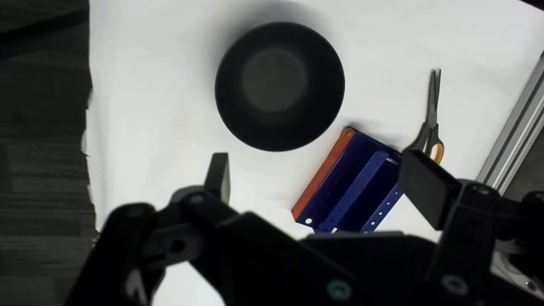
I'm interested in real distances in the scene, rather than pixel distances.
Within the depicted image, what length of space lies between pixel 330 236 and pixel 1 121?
1.574 meters

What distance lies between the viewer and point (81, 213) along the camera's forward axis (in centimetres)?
142.5

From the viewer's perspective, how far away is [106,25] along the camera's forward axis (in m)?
0.422

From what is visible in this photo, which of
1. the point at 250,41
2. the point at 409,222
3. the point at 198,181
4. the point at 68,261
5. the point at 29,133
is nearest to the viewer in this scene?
the point at 250,41

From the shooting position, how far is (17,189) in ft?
4.390

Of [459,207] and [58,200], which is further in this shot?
[58,200]

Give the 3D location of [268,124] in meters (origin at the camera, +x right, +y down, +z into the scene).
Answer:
(-0.008, -0.046, 0.483)

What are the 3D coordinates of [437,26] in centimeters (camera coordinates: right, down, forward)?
(24.9, -19.6, 47.6)

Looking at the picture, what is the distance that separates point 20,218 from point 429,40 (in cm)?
170.6

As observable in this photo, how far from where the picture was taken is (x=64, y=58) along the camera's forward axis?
3.844 feet

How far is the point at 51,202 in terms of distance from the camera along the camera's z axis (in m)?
1.384

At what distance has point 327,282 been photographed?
2.74 inches

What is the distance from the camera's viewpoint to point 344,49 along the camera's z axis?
472mm

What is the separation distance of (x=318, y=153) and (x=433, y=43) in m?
0.246

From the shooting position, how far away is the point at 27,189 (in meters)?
1.346

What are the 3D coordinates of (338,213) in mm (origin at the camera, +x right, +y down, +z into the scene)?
(110, 101, 535)

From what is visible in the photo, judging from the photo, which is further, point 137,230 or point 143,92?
point 143,92

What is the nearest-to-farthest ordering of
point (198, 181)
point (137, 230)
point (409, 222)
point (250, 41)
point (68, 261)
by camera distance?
1. point (137, 230)
2. point (250, 41)
3. point (198, 181)
4. point (409, 222)
5. point (68, 261)

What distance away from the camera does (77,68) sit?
3.899ft

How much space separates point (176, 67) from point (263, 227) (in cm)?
41.7

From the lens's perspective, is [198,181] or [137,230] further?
[198,181]

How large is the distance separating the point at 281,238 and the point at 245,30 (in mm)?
415

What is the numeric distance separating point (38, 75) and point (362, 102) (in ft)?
4.109
